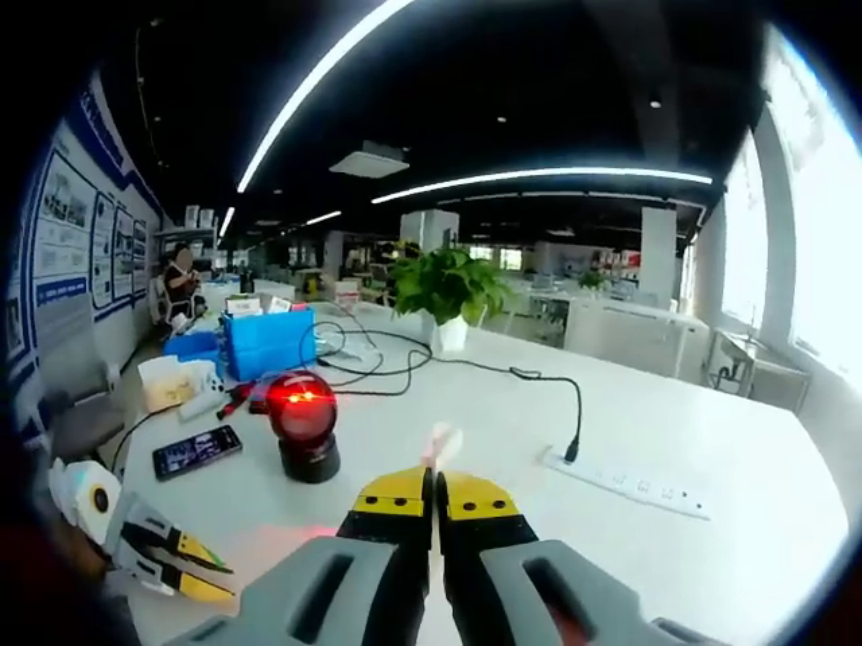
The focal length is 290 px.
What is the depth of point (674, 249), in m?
3.675
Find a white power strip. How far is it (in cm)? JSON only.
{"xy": [641, 490], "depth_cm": 28.1}
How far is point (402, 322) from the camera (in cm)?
120.9
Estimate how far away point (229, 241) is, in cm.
475.4
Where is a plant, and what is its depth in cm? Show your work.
Location: (447, 283)
Opposite edges: (449, 249), (451, 317)
Span in pixels = sqrt((451 - 449)^2 + (317 - 249)^2) = 68 px
Physical span ≈ 19.2 cm
Depth = focal length * physical span / span in pixels = 290 * 19.2 / 68 = 81.9 cm
